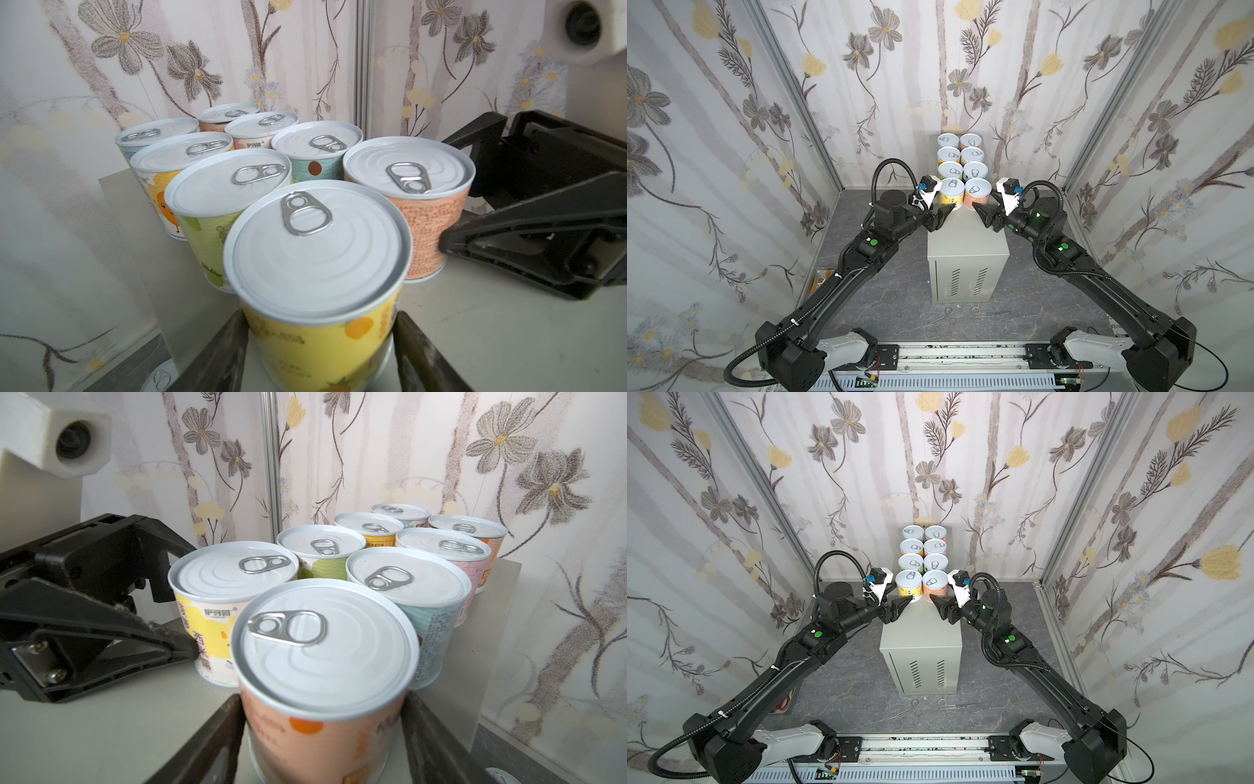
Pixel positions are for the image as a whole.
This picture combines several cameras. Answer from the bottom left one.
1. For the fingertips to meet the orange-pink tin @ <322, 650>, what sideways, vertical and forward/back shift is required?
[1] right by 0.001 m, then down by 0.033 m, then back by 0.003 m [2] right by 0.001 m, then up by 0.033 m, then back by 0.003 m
2
